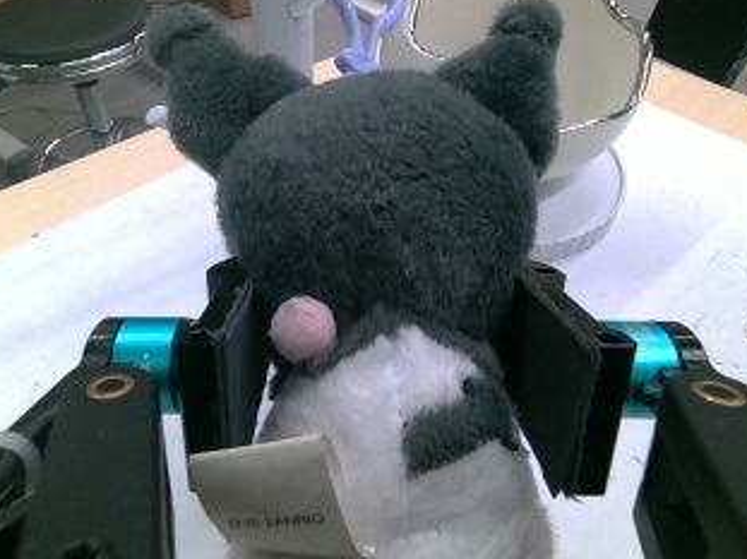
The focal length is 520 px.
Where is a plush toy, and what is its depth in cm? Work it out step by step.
Location: (375, 169)
Edges: (355, 77), (355, 524)
Size in the image = 524 − 77 = 447 px
True size ≈ 7.1 cm
Depth = focal length × true size / size in the image = 520 × 7.1 / 447 = 8.3 cm
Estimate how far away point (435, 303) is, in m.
0.082
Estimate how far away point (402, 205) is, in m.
0.080
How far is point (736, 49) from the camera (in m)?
1.548
